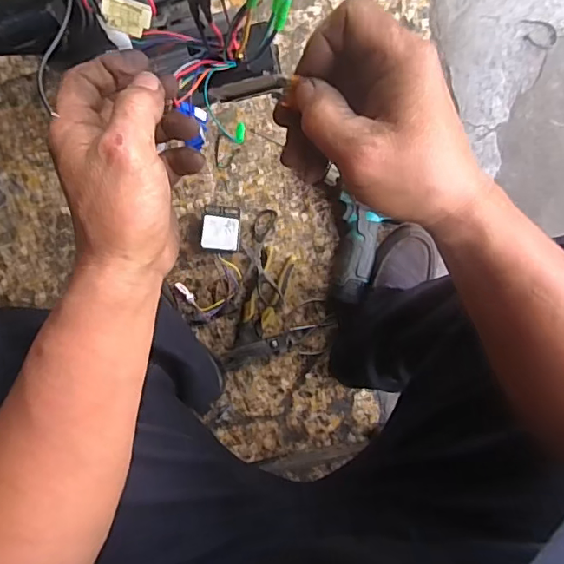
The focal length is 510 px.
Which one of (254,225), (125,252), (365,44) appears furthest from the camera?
(254,225)

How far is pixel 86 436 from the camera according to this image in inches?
11.37

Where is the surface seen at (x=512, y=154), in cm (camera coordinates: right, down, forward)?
(36.3, -20.0, 80.3)

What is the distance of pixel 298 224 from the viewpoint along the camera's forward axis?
77.3cm

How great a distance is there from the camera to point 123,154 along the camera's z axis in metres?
0.255

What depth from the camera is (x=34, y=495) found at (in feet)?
0.900

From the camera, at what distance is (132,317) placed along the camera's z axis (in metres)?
0.290

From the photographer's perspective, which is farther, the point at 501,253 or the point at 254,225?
the point at 254,225

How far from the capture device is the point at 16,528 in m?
0.270

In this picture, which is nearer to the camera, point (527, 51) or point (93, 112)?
point (93, 112)

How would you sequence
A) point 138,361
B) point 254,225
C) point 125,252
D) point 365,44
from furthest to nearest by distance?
point 254,225 → point 138,361 → point 125,252 → point 365,44

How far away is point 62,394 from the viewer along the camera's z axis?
27.8 centimetres

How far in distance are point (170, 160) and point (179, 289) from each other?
0.430 m

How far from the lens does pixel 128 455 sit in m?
0.326

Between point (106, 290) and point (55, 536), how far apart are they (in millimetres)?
139

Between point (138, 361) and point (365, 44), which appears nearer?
point (365, 44)

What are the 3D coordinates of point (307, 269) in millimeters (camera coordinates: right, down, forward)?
(39, -19, 777)

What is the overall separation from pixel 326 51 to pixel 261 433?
2.129ft

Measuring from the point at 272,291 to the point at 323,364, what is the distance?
0.144 m

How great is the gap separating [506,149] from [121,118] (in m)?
0.704

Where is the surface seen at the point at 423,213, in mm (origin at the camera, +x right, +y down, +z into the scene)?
(73, -35, 262)

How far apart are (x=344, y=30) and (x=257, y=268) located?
1.723 feet

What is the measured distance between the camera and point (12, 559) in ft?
0.889
